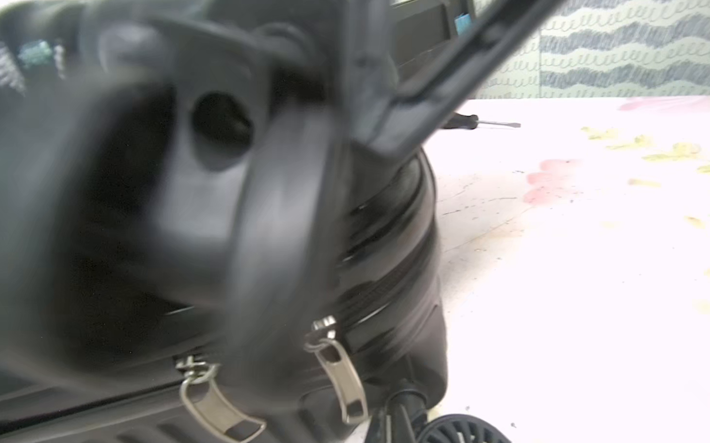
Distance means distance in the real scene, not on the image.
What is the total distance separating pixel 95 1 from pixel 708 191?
1.354 ft

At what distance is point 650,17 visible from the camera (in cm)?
44.1

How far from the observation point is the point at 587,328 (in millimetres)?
197

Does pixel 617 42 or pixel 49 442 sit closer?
pixel 49 442

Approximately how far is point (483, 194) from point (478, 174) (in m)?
0.050

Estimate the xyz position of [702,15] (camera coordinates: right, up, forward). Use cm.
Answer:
(46.9, 26.0, 40.3)

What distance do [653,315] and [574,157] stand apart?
0.782 ft

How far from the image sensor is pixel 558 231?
279 millimetres

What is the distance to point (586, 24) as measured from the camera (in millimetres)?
496

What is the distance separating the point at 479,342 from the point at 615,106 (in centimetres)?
45.1

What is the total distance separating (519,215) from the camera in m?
0.316

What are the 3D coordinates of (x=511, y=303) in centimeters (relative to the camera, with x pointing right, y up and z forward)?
(11.9, -5.8, 23.2)

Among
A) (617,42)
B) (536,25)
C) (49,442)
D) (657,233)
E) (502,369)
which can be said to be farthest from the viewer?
(617,42)

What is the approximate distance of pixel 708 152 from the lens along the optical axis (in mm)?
301

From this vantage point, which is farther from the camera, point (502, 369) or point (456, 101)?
point (502, 369)

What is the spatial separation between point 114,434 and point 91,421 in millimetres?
15

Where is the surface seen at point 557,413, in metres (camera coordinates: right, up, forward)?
(0.113, -0.100, 0.164)

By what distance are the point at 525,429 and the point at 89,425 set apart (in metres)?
0.194

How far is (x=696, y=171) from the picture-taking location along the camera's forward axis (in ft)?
0.933

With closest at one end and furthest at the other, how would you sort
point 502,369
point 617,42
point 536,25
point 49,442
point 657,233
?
point 536,25 < point 49,442 < point 502,369 < point 657,233 < point 617,42

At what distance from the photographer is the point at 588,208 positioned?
0.954ft

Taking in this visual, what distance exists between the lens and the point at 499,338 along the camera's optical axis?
21.3 centimetres

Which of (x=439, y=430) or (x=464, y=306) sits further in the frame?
(x=464, y=306)
